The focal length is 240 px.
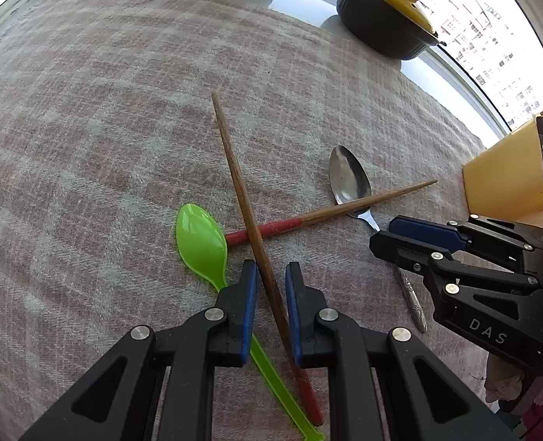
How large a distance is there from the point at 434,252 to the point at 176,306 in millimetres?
141

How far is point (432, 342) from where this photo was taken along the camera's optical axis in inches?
6.07

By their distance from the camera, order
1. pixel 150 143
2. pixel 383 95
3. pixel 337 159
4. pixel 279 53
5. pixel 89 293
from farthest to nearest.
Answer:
pixel 383 95, pixel 279 53, pixel 337 159, pixel 150 143, pixel 89 293

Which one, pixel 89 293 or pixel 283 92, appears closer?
pixel 89 293

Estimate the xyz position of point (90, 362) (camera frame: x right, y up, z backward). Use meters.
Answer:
(-0.097, -0.079, -0.084)

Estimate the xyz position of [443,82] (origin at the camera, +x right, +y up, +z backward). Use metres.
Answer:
(0.334, 0.260, -0.316)

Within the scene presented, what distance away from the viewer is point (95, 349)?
8.8 cm

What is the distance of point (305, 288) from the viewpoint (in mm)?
96

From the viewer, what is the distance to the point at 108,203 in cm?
11.0

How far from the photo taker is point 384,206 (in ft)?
0.550

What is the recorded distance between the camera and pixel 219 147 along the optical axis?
0.452ft

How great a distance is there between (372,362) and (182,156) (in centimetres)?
13.6

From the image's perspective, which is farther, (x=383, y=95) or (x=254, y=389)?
(x=383, y=95)

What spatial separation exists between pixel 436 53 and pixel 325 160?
501 millimetres

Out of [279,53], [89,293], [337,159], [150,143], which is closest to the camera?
[89,293]

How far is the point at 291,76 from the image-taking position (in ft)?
0.569

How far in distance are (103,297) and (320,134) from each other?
0.571 feet

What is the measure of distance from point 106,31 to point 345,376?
28.8 centimetres

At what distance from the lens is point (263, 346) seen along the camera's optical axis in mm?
118

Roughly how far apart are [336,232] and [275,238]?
0.135 feet

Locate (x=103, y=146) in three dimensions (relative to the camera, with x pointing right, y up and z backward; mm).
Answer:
(-102, 43, -114)

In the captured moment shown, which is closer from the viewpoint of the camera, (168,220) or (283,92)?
(168,220)

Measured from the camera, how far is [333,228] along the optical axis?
148 mm
